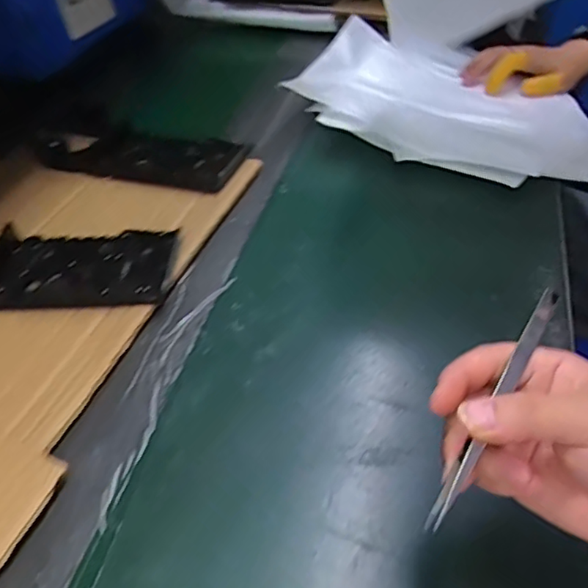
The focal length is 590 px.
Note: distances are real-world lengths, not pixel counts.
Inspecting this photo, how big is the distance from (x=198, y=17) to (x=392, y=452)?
2.328 feet

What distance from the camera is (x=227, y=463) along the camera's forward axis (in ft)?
1.153

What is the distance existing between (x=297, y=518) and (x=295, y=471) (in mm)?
30

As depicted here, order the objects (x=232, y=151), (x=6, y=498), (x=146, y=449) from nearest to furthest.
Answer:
1. (x=6, y=498)
2. (x=146, y=449)
3. (x=232, y=151)

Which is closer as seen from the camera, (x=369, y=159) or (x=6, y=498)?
(x=6, y=498)

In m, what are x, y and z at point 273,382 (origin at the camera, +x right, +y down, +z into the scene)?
(-0.014, 0.059, 0.393)

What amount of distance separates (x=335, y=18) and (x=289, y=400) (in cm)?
61.7

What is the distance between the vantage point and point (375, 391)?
390 millimetres

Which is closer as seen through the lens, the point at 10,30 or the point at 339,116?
the point at 339,116

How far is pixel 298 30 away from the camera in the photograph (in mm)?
800

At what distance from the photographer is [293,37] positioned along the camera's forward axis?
81.2cm

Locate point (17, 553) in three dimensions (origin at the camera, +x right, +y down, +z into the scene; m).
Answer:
(-0.146, 0.137, 0.310)

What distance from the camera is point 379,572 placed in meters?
0.309

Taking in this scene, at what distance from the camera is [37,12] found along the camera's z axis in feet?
2.213

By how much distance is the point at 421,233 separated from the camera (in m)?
0.552

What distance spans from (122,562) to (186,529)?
0.036 meters

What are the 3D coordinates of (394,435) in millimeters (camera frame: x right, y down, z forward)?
(63, 88, 365)

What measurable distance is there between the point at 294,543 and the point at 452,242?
317 millimetres

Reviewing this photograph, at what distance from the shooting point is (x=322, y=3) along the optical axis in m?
0.827

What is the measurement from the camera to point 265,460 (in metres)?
0.355

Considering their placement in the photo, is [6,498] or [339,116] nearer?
[6,498]

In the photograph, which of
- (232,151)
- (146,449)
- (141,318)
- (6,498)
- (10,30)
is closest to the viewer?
(6,498)

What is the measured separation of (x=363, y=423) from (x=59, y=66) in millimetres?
606
